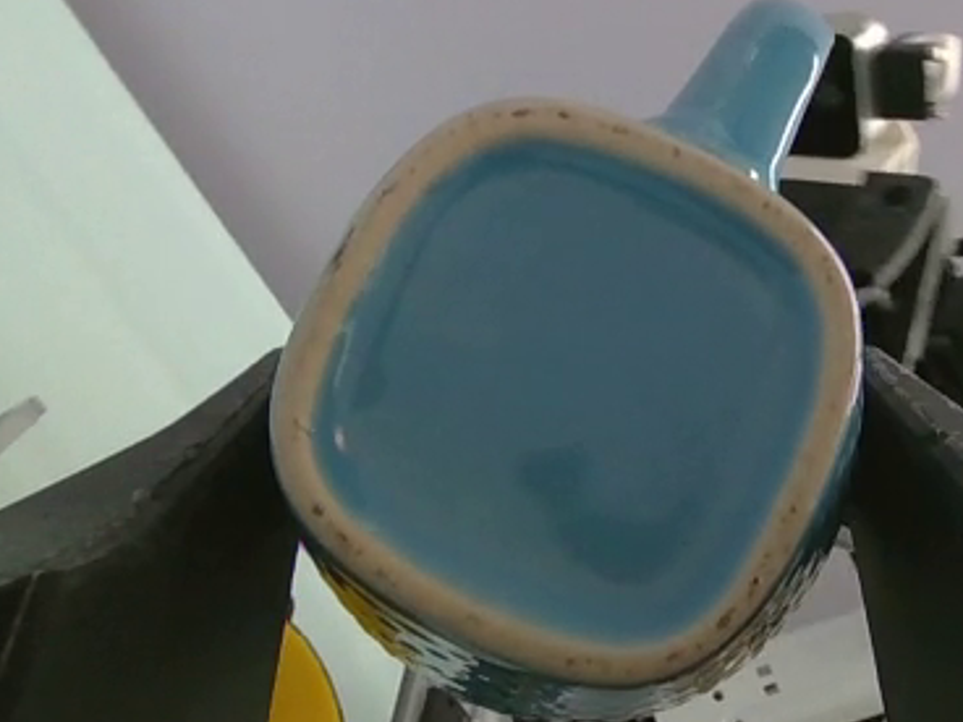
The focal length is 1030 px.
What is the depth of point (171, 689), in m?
0.095
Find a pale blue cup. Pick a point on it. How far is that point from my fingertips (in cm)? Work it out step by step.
Where the fingertips would meet: at (579, 367), depth ≈ 14.9 cm
Pale blue cup: at (563, 414), depth ≈ 9.5 cm
Forward = object depth - fingertip depth = 9.5 - 14.9 = -5.4 cm
Right of the fingertips ≈ -0.1 cm
Down from the fingertips ≈ -0.2 cm
Straight-line distance = sqrt(forward^2 + right^2 + down^2) = sqrt((-5.4)^2 + (-0.1)^2 + (-0.2)^2) = 5.4 cm
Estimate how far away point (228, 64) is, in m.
0.771
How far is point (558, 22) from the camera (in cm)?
76.8
